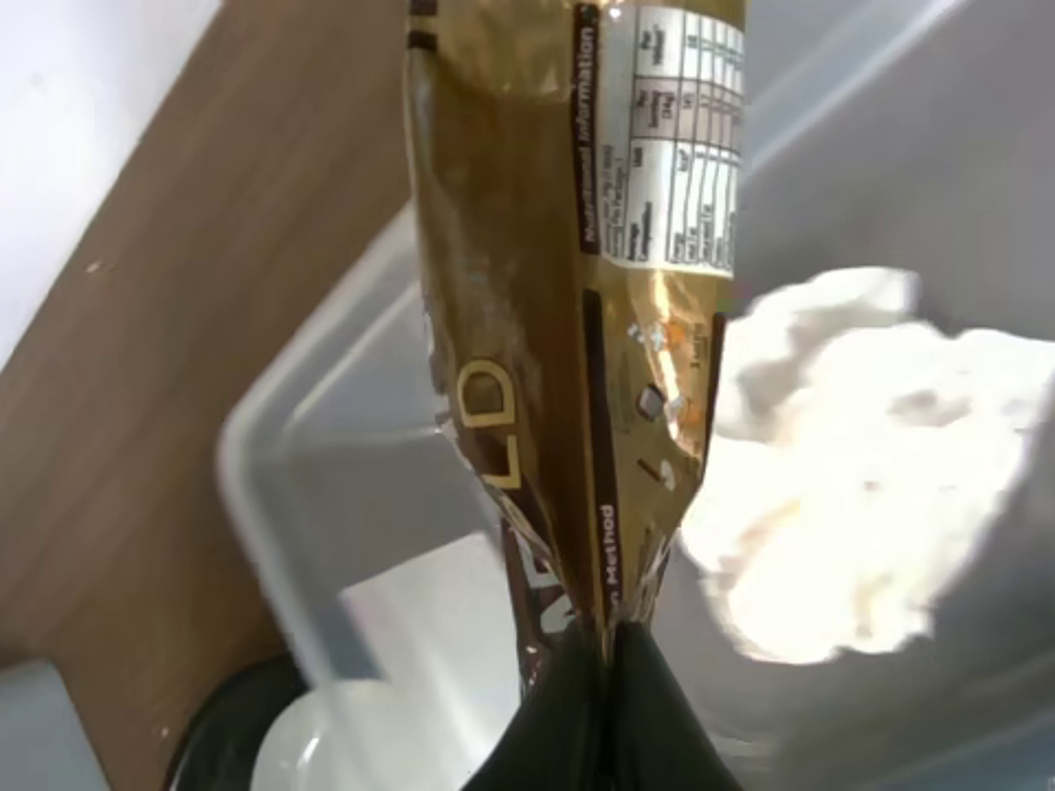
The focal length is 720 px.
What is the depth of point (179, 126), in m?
0.349
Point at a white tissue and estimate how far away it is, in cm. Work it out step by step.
Pixel: (882, 414)
Edge pixels: (769, 661), (913, 307)
Apparent size = sqrt((913 - 769)^2 + (661 - 307)^2) = 382 px
Actual size ≈ 11.0 cm
Depth = focal length * actual size / apparent size = 720 * 11.0 / 382 = 20.7 cm
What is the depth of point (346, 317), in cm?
17.5
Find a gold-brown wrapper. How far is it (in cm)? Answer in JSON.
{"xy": [574, 332], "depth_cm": 7.8}
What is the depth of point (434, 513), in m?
0.228
